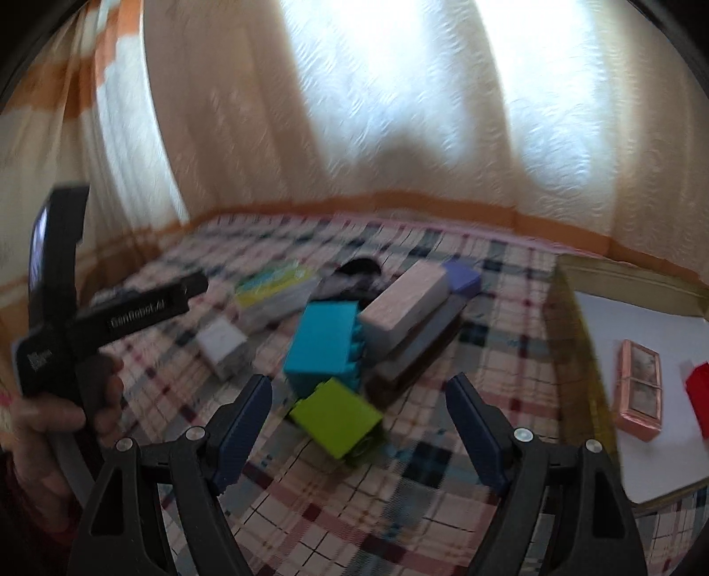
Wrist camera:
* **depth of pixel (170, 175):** 19.4 in
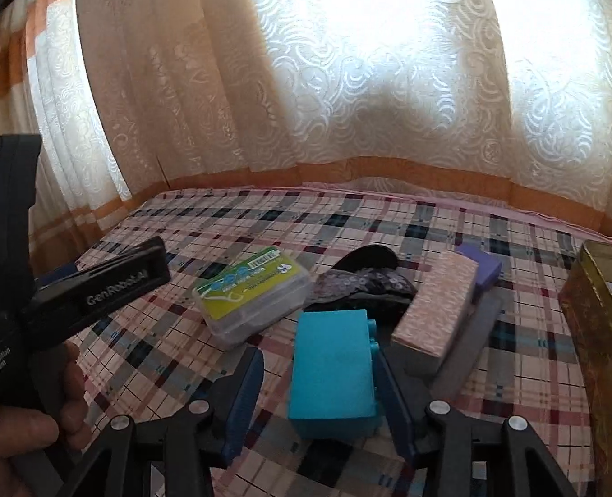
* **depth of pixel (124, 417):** 2.4 in
